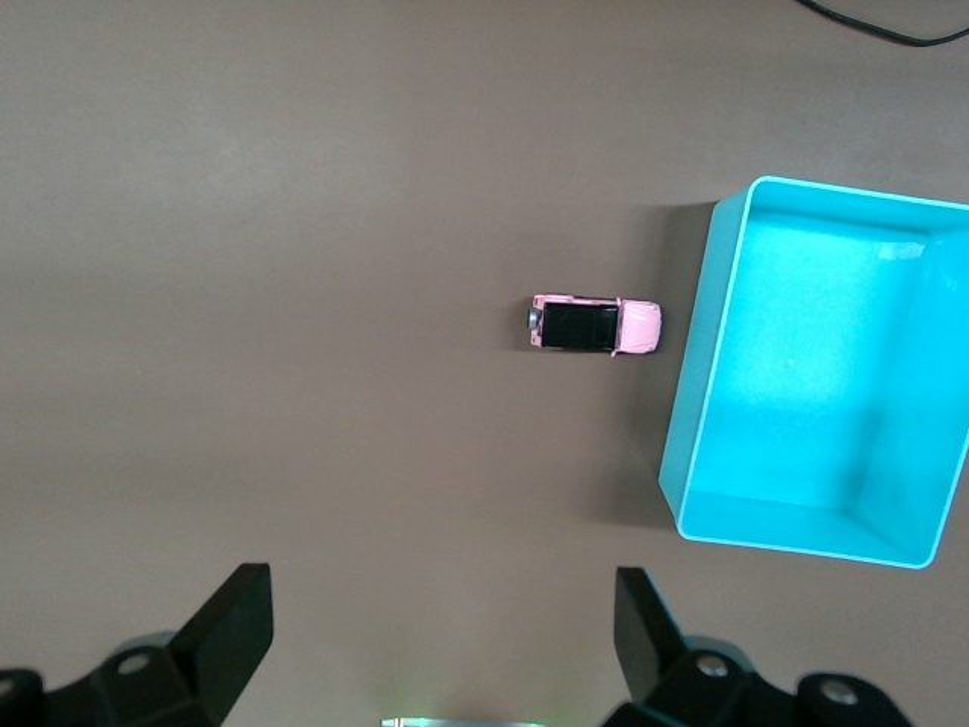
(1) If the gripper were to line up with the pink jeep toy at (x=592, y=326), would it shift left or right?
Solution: I'd say right.
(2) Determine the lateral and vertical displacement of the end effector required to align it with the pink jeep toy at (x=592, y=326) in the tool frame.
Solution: Go 4.4 inches right and 2.0 inches up.
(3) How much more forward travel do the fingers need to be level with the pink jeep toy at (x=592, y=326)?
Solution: 15.5 inches forward.
